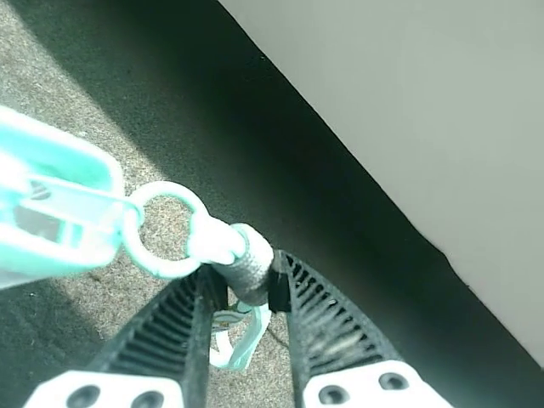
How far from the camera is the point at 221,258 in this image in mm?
109

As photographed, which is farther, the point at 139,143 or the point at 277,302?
the point at 139,143

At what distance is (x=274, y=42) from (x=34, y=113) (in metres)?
0.209

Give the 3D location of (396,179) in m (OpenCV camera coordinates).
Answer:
(0.115, -0.025, 0.383)

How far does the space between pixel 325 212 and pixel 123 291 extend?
180 mm

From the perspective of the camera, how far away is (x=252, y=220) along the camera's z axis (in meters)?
0.312

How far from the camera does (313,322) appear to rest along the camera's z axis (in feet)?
0.314

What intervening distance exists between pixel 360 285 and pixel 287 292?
0.245 metres

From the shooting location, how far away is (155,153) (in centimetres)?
29.1

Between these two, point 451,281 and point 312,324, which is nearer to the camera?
point 312,324

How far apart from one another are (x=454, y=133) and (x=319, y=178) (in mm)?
121

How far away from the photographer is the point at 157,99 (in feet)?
1.004

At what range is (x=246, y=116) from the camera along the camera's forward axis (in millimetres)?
341

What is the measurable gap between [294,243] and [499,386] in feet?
0.848

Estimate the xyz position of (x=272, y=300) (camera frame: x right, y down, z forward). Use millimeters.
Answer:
(-3, 30, 120)

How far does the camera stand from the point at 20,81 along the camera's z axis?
0.262m

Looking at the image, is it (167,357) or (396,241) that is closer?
(167,357)

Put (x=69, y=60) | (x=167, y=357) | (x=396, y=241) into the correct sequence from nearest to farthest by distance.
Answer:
(x=167, y=357) < (x=69, y=60) < (x=396, y=241)

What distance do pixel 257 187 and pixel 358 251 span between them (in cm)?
11.1

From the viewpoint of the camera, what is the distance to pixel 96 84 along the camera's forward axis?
0.286m

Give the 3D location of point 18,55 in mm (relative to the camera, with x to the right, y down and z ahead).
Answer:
(-184, -104, 266)

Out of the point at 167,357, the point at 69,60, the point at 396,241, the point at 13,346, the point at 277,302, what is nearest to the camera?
the point at 167,357

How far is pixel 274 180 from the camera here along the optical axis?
1.094ft
